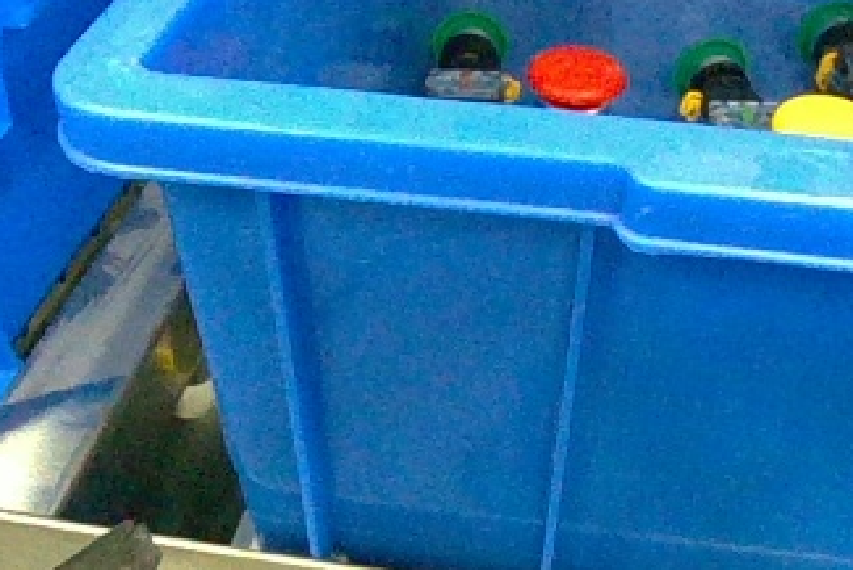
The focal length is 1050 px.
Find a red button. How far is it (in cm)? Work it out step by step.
Location: (576, 77)
Edge pixels: (528, 78), (625, 78)
Apparent size = 625 - 528 = 97 px
Physical size ~ 4.5 cm
Depth = focal length * physical size / apparent size = 1050 * 4.5 / 97 = 48.7 cm
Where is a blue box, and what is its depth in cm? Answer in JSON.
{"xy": [639, 358], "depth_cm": 22.6}
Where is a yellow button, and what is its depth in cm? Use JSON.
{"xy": [814, 111], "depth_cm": 44.2}
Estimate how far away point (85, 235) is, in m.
0.407
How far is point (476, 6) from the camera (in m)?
0.595
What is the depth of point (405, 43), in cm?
47.7
